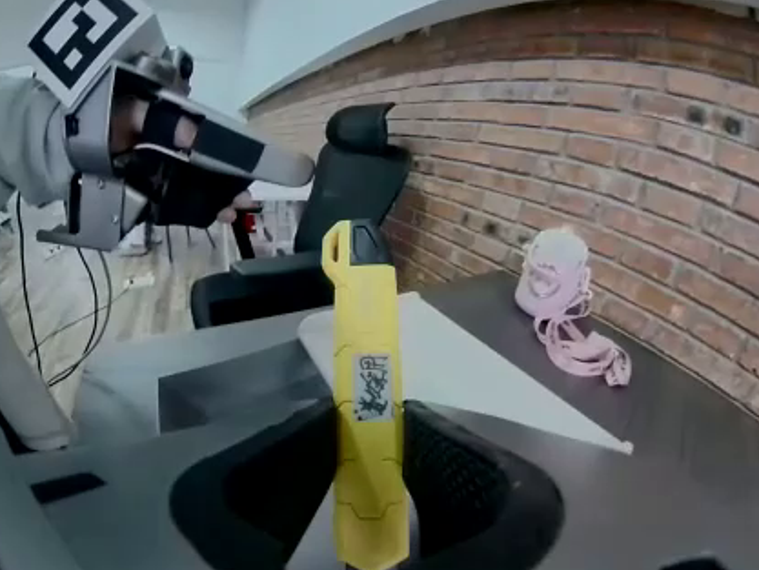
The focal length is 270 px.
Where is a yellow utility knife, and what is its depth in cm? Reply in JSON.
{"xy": [370, 516], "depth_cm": 8.9}
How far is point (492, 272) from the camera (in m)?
0.637
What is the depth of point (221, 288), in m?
0.835
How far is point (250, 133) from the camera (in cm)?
13.9
